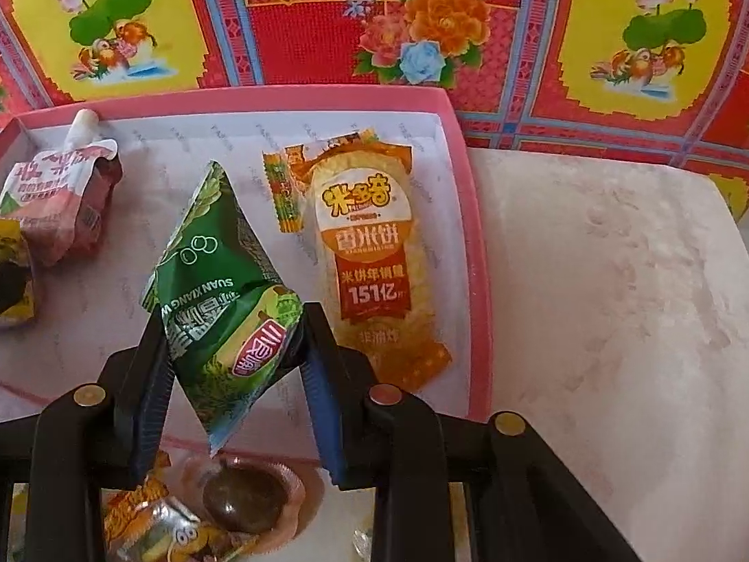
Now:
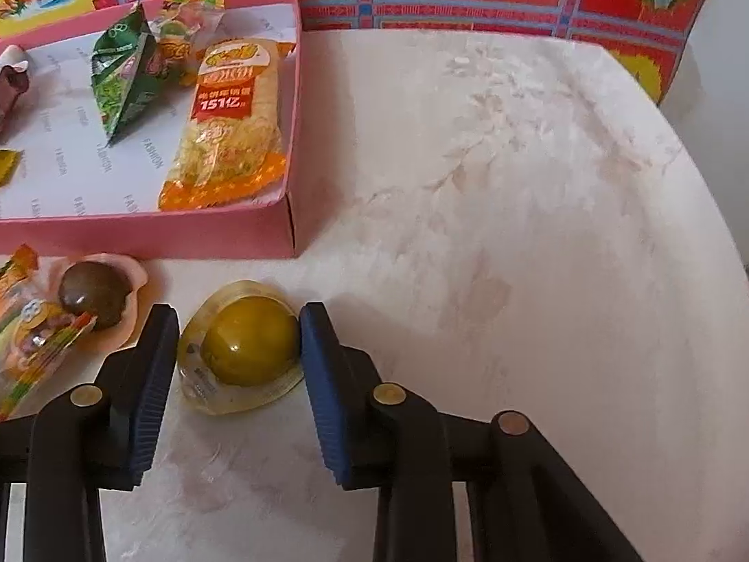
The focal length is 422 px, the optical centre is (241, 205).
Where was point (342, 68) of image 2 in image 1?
[492, 214]
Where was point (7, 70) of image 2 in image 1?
[97, 160]
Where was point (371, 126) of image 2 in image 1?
[523, 306]
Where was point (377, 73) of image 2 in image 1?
[527, 226]
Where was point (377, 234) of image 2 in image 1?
hidden
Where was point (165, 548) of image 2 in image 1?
out of view
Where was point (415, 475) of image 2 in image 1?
on the gripper
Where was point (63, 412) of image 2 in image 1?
on the gripper
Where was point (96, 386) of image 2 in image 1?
on the gripper
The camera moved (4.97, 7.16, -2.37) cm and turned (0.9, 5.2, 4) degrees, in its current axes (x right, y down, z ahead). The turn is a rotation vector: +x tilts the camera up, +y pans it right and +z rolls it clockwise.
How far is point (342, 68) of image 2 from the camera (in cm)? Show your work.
In image 1: (492, 214)
Lens distortion: too large to triangulate
Estimated depth ≈ 21.0 cm
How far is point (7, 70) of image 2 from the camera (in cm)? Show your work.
In image 1: (97, 160)
Lens distortion: too large to triangulate
Estimated depth ≈ 22.3 cm
